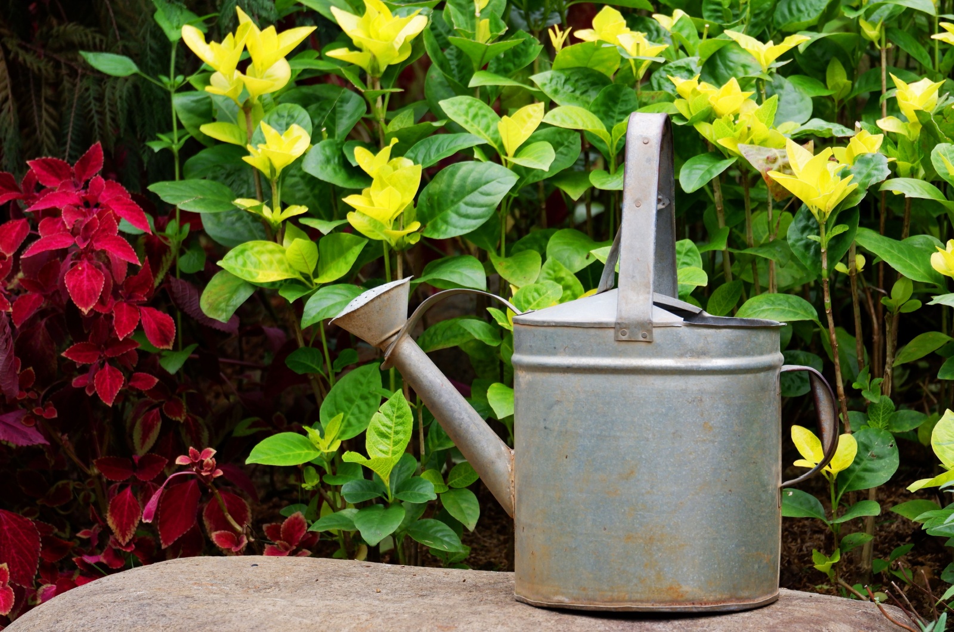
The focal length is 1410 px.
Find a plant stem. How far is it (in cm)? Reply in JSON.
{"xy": [832, 332], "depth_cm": 126.7}
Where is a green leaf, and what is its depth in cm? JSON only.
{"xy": [462, 198], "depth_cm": 134.2}
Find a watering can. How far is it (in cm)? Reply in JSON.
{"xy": [627, 426], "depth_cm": 107.8}
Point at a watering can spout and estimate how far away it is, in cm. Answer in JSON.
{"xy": [430, 383], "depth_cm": 117.5}
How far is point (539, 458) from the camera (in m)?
1.112
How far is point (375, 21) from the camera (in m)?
1.354
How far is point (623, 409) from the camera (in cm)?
107.8
